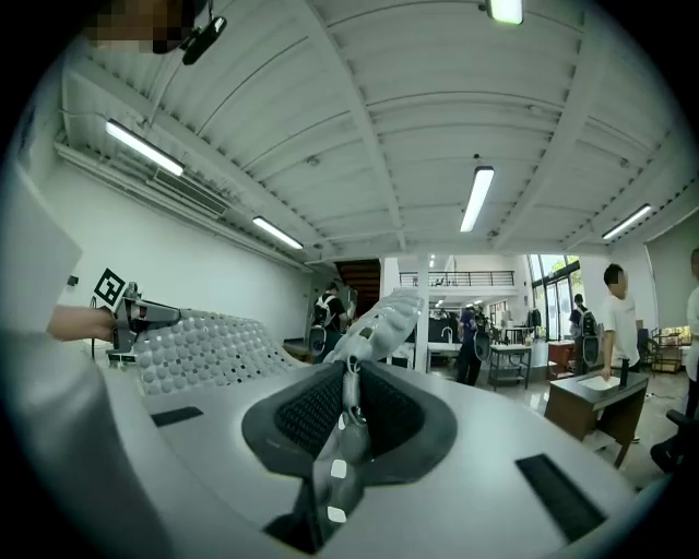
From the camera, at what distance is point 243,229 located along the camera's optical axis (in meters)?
3.19

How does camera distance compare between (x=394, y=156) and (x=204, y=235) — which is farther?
(x=204, y=235)

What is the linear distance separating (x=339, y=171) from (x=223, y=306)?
3244mm

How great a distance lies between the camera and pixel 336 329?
275.9cm

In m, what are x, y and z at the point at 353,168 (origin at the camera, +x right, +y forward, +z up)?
(0.004, 1.723, 1.318)

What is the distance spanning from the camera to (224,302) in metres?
2.84

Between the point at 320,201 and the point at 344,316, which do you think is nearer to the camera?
the point at 320,201

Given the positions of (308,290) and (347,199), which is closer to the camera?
(347,199)

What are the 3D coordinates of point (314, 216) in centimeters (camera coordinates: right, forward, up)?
(-69.5, 278.7, 113.6)

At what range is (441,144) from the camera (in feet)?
4.06

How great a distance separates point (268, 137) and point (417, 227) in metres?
2.56

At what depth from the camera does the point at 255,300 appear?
354.2 centimetres

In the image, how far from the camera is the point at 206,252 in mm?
2524

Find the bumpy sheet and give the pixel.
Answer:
(201, 347)

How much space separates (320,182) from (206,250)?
2538 mm

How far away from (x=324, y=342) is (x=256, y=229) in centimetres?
273.5

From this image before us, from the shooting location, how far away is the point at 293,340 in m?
4.64

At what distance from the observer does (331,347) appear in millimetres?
2585
